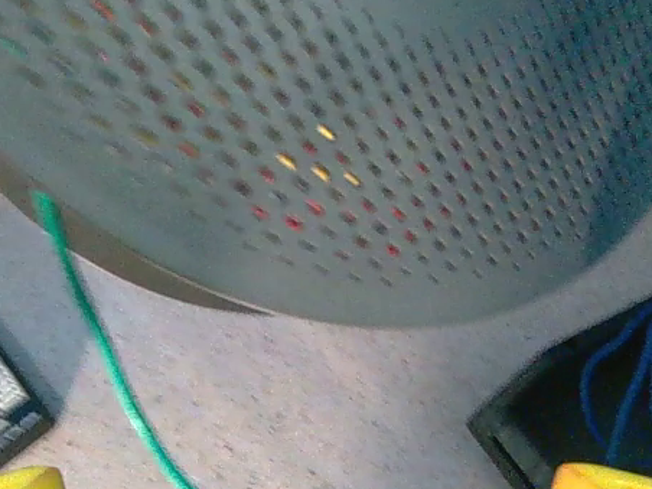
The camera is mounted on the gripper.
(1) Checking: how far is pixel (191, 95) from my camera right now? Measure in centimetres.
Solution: 8.6 cm
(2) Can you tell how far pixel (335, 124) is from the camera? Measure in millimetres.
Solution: 96 mm
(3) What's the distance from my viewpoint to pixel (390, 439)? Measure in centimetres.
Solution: 35.5 cm
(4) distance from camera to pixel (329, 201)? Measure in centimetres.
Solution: 9.5 cm
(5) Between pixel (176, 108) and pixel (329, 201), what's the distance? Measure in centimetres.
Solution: 2.8 cm
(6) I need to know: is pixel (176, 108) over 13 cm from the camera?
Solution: no
